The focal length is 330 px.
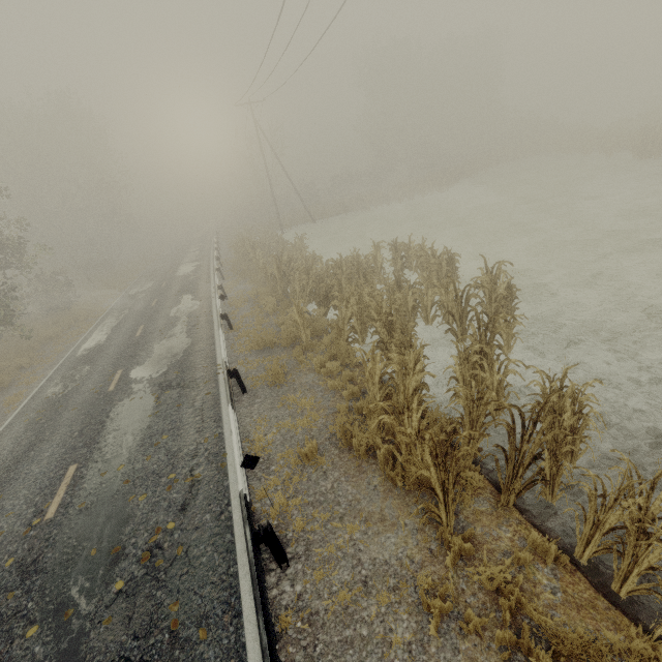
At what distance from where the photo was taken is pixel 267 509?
5.79 meters

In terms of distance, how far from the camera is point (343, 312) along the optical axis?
410 inches

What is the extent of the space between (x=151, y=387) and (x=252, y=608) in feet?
26.0

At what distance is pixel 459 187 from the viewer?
111 feet

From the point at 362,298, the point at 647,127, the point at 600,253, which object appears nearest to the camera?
the point at 362,298

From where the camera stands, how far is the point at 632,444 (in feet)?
18.2

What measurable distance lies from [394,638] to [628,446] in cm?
488

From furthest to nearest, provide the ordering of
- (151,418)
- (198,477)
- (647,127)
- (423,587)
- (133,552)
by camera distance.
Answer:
1. (647,127)
2. (151,418)
3. (198,477)
4. (133,552)
5. (423,587)

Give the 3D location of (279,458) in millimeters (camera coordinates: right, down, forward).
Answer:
(-1047, 2611, 6766)

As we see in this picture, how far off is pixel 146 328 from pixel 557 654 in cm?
1743

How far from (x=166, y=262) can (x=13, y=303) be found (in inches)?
655

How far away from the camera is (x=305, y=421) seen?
7402 mm

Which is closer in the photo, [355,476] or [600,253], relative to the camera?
[355,476]

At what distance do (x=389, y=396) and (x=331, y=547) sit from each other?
11.5 feet

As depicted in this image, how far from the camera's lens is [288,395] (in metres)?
8.71

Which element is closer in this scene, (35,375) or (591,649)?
(591,649)

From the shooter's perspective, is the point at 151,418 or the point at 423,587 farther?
the point at 151,418

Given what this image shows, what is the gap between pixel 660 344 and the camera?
296 inches

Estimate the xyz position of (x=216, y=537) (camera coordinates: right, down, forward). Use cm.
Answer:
(-186, 336, 539)

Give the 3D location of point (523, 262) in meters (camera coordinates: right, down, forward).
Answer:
(8.02, -2.86, 13.76)

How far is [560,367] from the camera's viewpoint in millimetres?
7637
